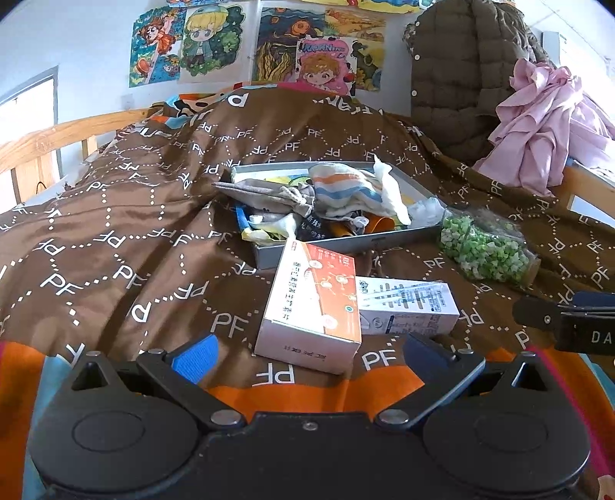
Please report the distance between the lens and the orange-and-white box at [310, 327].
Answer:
20.9 cm
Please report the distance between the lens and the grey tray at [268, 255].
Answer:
33.4 cm
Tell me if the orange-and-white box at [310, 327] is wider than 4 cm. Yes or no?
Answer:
yes
